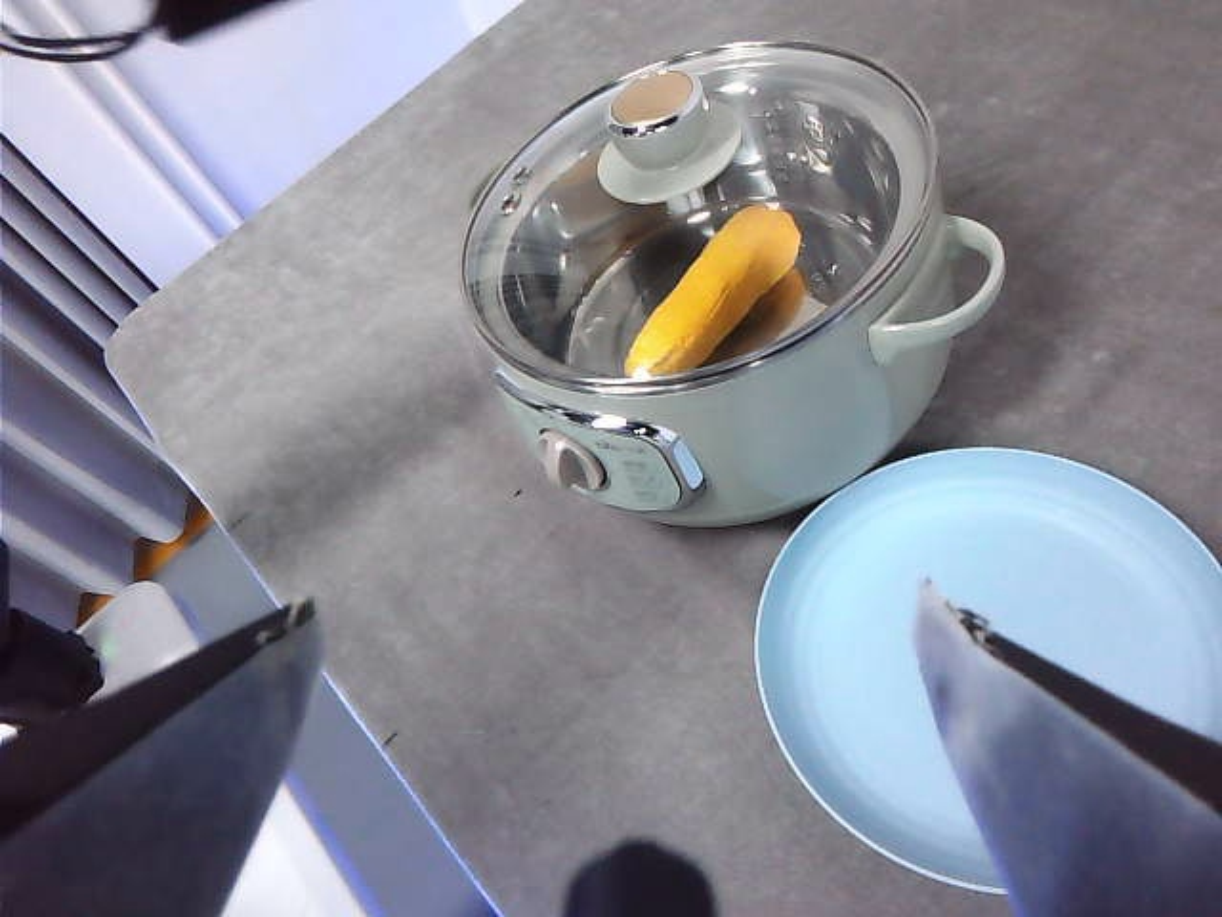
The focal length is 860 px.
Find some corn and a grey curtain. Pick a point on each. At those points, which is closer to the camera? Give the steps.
Corn: pixel (716, 287), depth ~ 46.2 cm
Grey curtain: pixel (79, 287), depth ~ 140.2 cm
Depths: 46.2 < 140.2
Closer to the camera: corn
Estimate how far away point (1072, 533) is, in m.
0.41
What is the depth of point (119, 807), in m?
0.08
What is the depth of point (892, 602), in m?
0.42
